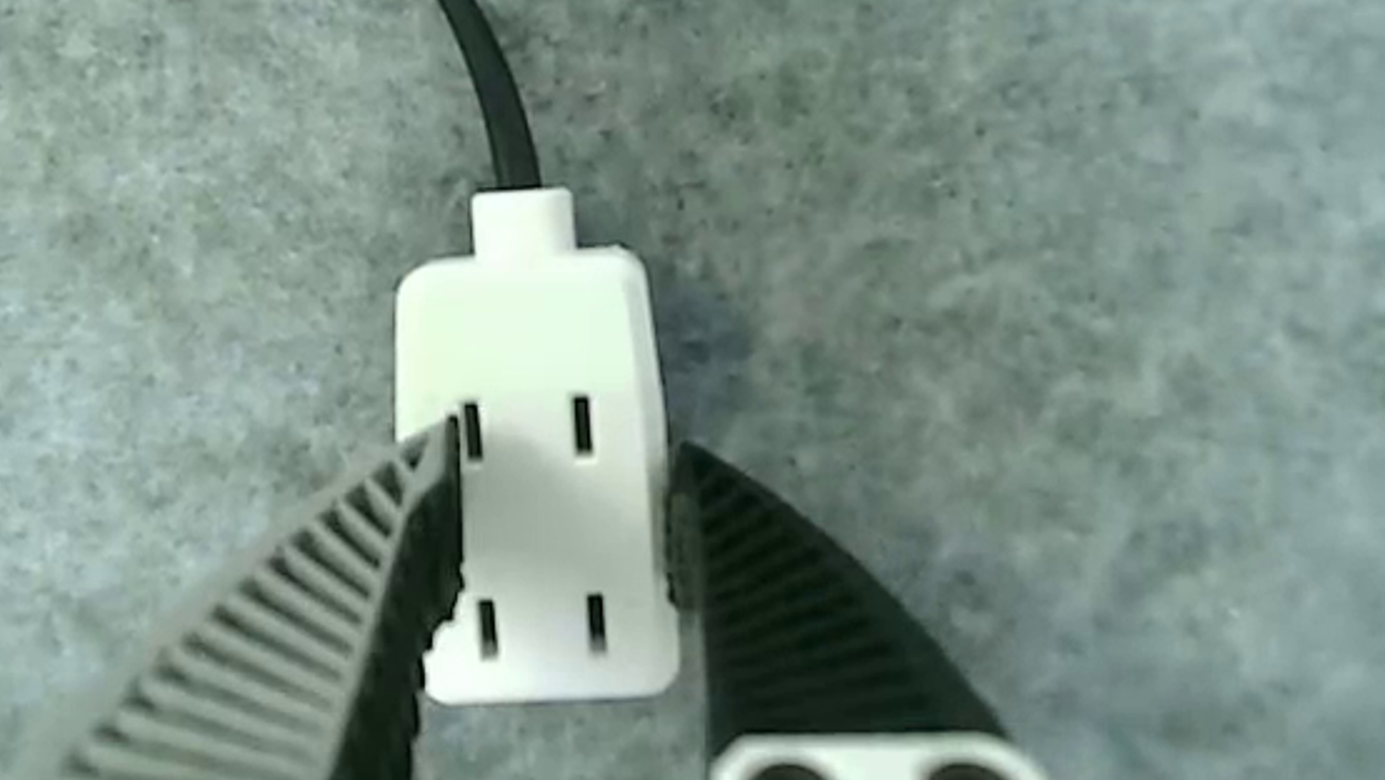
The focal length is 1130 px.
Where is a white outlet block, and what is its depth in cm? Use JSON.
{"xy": [531, 351], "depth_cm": 12.2}
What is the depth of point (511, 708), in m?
0.14
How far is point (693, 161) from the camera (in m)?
0.14
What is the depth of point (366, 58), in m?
0.14
